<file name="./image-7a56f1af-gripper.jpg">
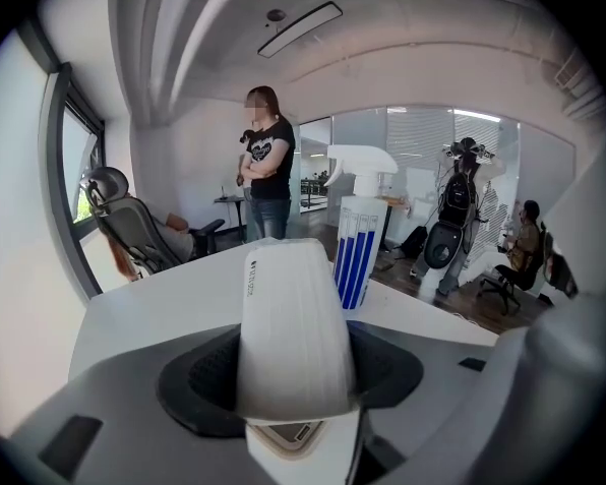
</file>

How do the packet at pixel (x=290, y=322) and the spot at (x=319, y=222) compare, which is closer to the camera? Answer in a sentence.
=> Measured from the camera, the closer of the packet at pixel (x=290, y=322) and the spot at (x=319, y=222) is the packet at pixel (x=290, y=322).
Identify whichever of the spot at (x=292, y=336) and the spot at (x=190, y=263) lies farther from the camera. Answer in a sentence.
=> When the spot at (x=292, y=336) and the spot at (x=190, y=263) are compared by camera distance, the farther is the spot at (x=190, y=263).
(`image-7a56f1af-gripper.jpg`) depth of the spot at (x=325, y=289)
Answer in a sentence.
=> Judging by eye, the spot at (x=325, y=289) is 7.9 cm from the camera.
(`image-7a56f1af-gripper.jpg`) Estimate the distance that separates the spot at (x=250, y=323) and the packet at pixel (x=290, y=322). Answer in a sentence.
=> Measured in 3D, the distance from the spot at (x=250, y=323) to the packet at pixel (x=290, y=322) is 2.2 cm.
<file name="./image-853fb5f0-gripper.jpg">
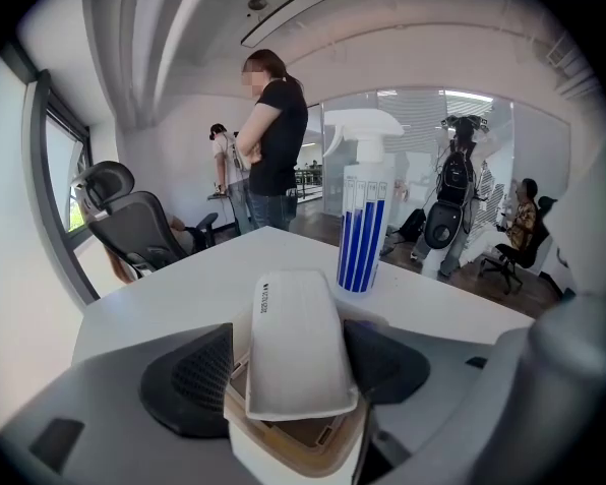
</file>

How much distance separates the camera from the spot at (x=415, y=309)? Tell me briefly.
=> The spot at (x=415, y=309) sits 19.7 cm from the camera.
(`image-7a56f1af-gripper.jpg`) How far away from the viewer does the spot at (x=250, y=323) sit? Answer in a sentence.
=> Along the camera's viewing axis, the spot at (x=250, y=323) is 7.1 cm out.
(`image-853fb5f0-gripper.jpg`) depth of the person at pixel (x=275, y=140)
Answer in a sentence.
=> The camera depth at the person at pixel (x=275, y=140) is 62.0 cm.
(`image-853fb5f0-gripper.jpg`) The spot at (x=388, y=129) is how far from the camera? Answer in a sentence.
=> Looking through the camera, the spot at (x=388, y=129) is about 13.1 cm away.
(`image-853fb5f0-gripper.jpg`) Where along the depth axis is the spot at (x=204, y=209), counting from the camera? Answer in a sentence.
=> In camera coordinates, the spot at (x=204, y=209) has a depth of 237.4 cm.
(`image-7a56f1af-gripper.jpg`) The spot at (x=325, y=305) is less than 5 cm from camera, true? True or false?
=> False.
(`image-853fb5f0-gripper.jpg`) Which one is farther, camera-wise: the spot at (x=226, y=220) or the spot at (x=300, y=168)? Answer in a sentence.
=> From the camera's viewpoint, the farther of the spot at (x=226, y=220) and the spot at (x=300, y=168) is the spot at (x=300, y=168).
